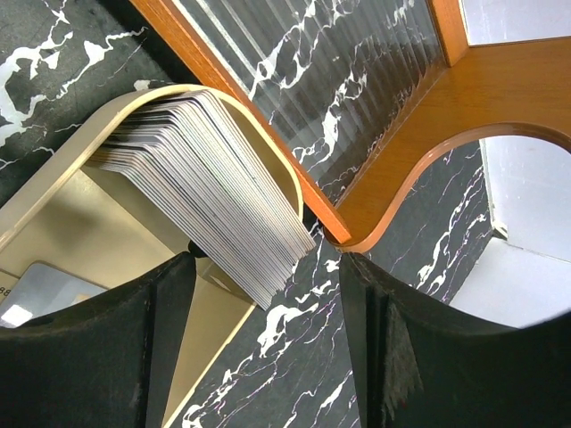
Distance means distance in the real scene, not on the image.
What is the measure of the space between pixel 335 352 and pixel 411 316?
24.7 cm

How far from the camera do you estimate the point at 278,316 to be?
24.7cm

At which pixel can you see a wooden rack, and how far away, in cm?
(419,134), 24.9 cm

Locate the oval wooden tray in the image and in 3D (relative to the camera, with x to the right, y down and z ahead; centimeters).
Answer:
(393,196), at (7.0, -1.4, 23.1)

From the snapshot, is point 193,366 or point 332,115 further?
point 332,115

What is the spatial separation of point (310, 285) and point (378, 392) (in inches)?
6.45

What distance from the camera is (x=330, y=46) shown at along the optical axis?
0.698 feet

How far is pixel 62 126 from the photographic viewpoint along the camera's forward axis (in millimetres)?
138

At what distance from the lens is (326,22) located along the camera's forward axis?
0.21 meters

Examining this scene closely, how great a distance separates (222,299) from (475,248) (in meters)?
0.38

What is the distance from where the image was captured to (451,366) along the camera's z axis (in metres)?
0.06

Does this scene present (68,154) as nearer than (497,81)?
Yes

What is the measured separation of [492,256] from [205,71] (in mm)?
519

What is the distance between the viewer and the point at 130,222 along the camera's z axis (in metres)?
0.16

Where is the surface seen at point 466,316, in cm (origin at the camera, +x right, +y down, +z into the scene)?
(3.9, 2.2, 7.6)

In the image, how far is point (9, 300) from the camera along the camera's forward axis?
0.14m

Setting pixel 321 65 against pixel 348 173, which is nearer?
pixel 321 65

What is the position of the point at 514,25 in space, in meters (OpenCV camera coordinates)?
(0.203, -0.171, 0.309)

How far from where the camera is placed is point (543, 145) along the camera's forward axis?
1.214 ft
